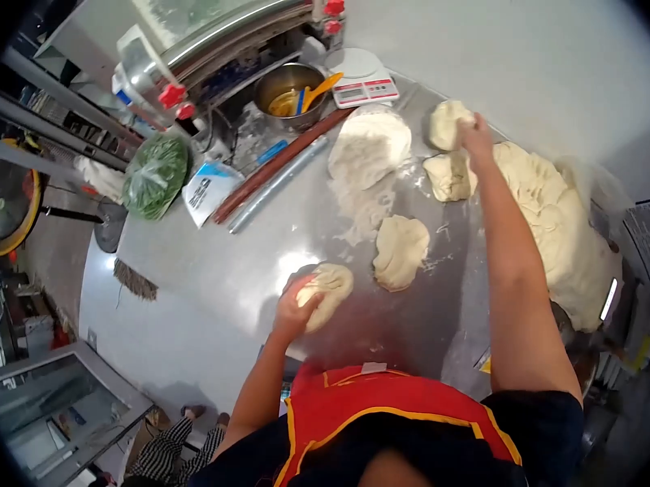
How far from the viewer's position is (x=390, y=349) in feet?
1.753

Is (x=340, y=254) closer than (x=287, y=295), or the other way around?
(x=287, y=295)

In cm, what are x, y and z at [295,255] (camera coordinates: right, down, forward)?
(-6.6, 2.7, 54.6)

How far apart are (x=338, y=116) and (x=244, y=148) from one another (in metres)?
0.233

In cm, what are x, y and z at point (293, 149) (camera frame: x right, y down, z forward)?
(-7.0, -20.8, 52.1)

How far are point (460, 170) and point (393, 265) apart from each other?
0.903ft

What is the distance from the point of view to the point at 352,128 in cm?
48.1

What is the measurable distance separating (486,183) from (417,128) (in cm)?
29.0

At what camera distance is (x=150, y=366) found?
1.216 meters

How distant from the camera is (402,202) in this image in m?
0.546

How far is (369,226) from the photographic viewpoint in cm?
53.4

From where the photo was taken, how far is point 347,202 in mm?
531

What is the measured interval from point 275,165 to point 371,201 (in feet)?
0.731

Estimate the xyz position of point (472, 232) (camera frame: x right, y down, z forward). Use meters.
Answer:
(0.368, -0.028, 0.544)

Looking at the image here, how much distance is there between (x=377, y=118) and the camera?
1.607 ft

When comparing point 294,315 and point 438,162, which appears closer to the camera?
point 294,315

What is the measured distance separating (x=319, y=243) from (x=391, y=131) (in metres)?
0.291

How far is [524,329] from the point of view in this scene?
8.08 inches

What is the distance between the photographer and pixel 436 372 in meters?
0.532

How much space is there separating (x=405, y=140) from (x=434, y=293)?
1.166 ft
